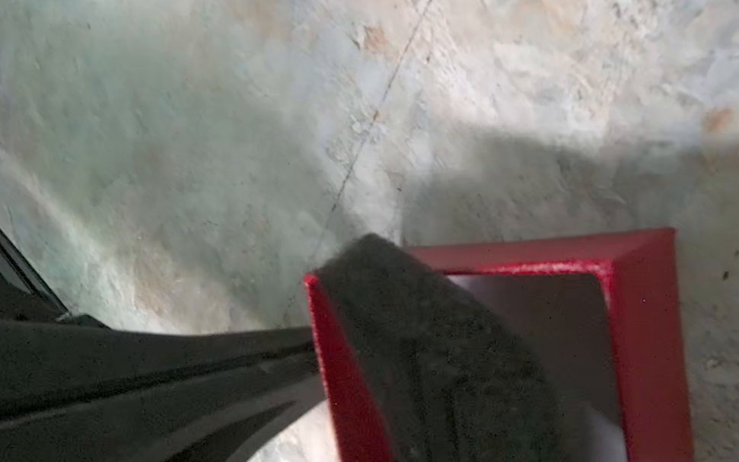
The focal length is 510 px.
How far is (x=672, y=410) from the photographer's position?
8.6cm

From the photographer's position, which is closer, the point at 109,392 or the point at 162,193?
the point at 109,392

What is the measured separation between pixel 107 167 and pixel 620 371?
0.273m

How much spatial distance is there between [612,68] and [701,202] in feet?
0.100

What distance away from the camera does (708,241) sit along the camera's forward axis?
0.086m

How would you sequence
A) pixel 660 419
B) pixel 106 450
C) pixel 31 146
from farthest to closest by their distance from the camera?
pixel 31 146 → pixel 106 450 → pixel 660 419

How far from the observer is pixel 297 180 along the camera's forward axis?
7.01 inches

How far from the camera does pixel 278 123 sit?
18.1cm

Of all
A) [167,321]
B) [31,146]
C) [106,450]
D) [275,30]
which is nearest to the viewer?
[106,450]

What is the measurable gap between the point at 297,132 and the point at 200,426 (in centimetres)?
8.5

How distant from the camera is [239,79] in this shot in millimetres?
193

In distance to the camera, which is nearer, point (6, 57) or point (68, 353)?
point (68, 353)

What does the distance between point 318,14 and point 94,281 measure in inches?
9.20

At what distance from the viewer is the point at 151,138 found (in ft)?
0.819

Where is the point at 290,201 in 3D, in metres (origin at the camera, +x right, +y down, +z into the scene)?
(-0.024, -0.009, 0.183)

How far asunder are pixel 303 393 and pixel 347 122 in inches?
2.84

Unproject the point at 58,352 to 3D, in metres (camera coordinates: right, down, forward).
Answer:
(-0.062, 0.024, 0.125)

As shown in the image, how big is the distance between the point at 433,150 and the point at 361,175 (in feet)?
0.093

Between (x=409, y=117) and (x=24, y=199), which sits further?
(x=24, y=199)

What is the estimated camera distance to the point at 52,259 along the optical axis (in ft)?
1.229

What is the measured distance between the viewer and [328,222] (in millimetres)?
170

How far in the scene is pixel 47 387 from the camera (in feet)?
0.395

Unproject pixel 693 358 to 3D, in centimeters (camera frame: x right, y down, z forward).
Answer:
(6.5, 2.4, 9.0)
